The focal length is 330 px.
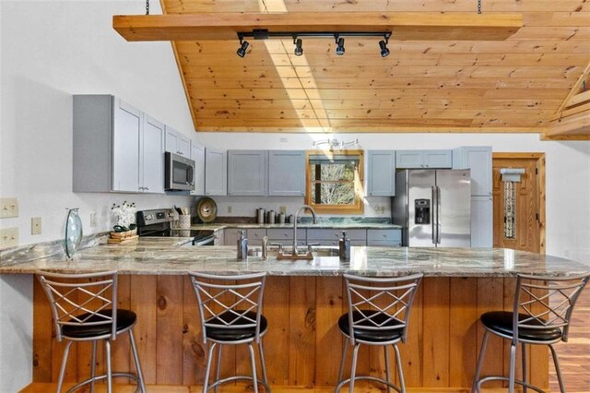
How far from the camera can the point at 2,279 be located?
79.2 inches

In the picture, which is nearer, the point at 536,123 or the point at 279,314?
the point at 279,314

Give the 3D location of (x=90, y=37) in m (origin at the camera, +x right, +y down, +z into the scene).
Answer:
(-1.72, -1.34, 2.81)

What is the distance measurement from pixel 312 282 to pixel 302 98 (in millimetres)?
3566

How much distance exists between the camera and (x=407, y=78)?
4719 mm

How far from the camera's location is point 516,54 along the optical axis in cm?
438

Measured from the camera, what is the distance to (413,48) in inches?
170

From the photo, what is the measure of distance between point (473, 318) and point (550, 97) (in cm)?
442

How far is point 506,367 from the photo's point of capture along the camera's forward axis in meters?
2.22

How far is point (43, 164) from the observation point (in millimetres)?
2344

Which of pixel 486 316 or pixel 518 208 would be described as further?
pixel 518 208

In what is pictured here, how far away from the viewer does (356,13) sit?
207 centimetres

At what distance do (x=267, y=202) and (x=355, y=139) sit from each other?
1783mm

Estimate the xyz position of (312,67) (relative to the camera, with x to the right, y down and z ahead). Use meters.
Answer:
(0.24, -1.79, 4.64)

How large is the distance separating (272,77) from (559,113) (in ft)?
14.5

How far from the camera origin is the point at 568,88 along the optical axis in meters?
4.81

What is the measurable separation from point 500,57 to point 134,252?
491cm

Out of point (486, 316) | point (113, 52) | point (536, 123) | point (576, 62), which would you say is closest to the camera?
point (486, 316)

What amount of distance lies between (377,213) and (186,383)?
157 inches

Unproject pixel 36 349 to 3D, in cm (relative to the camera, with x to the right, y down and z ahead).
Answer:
(-173, 102, 222)

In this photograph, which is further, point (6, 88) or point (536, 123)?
point (536, 123)

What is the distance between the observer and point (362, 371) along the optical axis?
2.23 metres

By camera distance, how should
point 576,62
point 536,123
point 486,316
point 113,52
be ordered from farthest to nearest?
1. point 536,123
2. point 576,62
3. point 113,52
4. point 486,316
